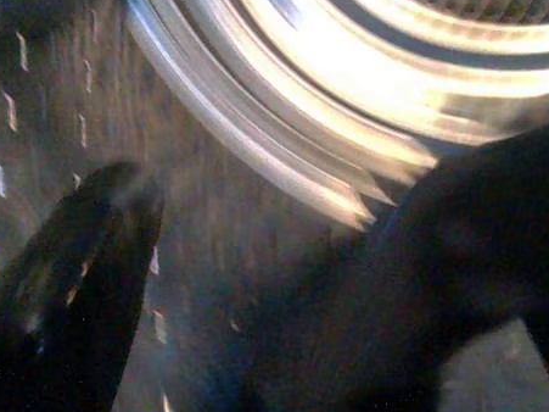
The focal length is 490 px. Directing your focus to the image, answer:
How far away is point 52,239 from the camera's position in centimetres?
6.6

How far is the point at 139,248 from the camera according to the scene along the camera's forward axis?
82mm

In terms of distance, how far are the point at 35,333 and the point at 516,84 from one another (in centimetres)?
39.5

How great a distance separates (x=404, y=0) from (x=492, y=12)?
67mm

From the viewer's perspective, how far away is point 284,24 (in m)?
0.41

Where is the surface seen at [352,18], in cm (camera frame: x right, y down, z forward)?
(6.5, -15.5, 40.5)

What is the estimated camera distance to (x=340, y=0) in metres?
0.40

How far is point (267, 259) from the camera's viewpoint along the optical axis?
36.1 centimetres

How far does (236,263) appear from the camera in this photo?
0.36 m

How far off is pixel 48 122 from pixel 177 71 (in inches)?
4.63

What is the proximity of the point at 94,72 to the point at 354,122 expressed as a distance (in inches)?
8.22

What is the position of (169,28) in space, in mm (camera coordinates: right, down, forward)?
(-85, -145, 393)

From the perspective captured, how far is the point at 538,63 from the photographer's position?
14.90 inches

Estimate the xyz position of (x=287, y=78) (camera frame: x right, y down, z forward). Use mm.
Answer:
(11, -108, 413)

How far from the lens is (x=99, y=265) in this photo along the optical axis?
0.222 ft

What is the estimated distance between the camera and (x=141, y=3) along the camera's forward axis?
380 millimetres
